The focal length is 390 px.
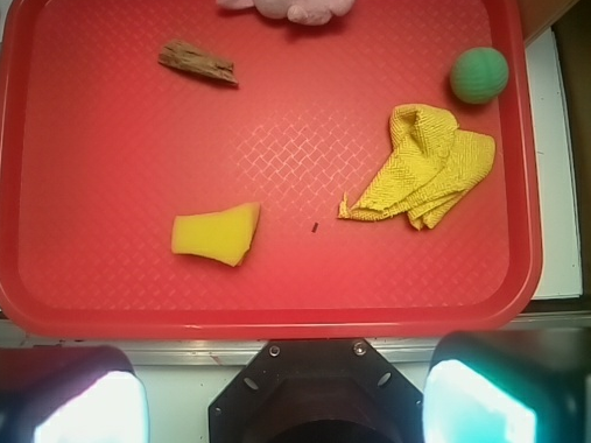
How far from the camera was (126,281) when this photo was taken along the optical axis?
0.290 m

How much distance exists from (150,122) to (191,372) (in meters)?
0.202

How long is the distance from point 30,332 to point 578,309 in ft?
1.446

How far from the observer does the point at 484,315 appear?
0.286 m

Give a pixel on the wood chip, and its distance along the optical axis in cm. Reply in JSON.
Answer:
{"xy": [197, 60], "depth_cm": 29.0}

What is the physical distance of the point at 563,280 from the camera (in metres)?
0.313

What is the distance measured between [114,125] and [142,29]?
0.277 feet

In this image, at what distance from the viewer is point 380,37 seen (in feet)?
1.024

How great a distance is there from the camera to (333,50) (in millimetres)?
310

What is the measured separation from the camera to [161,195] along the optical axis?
0.296 metres

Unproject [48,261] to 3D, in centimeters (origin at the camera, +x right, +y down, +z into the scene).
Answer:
(-19.7, 3.2, 29.1)

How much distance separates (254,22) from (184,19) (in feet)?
0.191

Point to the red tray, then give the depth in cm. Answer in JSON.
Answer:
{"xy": [96, 174], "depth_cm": 29.7}

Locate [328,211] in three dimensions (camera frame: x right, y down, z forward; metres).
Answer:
(0.025, -0.008, 0.300)

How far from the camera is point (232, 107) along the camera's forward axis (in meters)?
0.303

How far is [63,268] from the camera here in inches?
11.43
